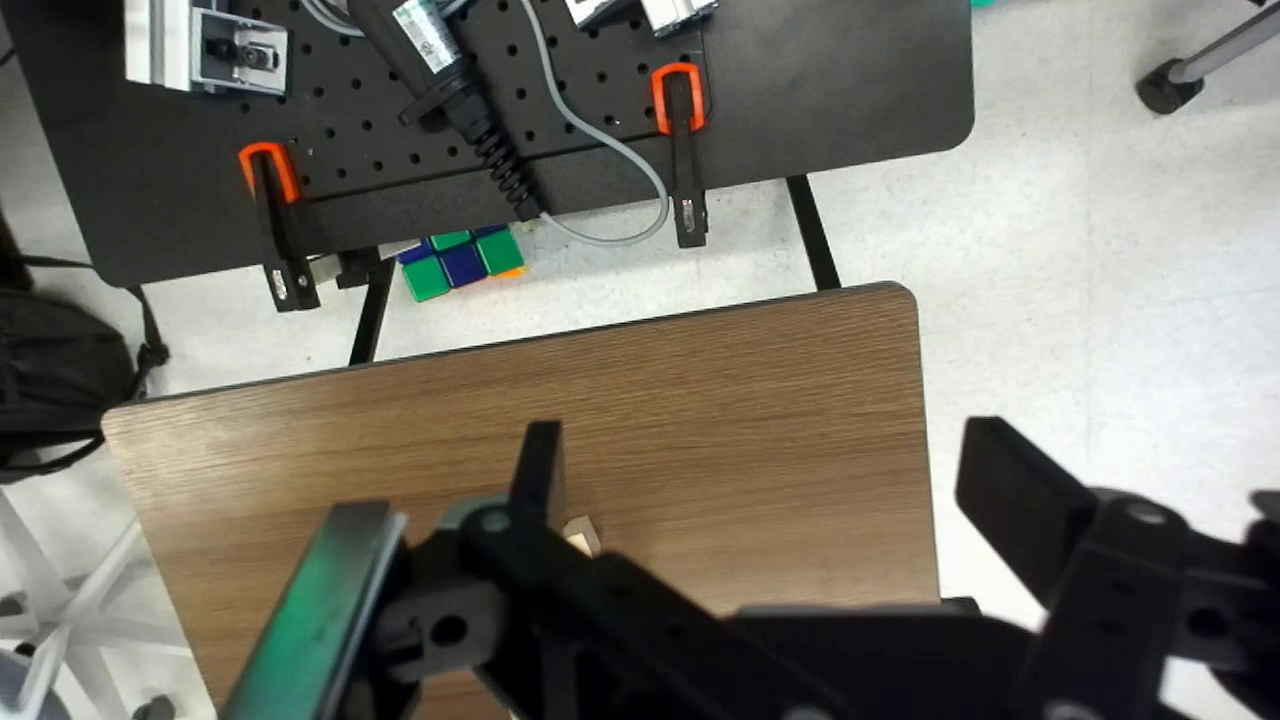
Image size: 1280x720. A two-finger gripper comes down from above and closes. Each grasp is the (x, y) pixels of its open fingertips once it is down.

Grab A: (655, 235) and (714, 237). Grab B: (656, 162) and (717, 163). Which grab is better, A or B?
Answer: B

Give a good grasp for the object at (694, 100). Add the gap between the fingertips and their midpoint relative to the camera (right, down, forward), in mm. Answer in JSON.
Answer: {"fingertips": [[657, 156], [715, 151]], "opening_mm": 36, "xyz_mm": [29, -132, 464]}

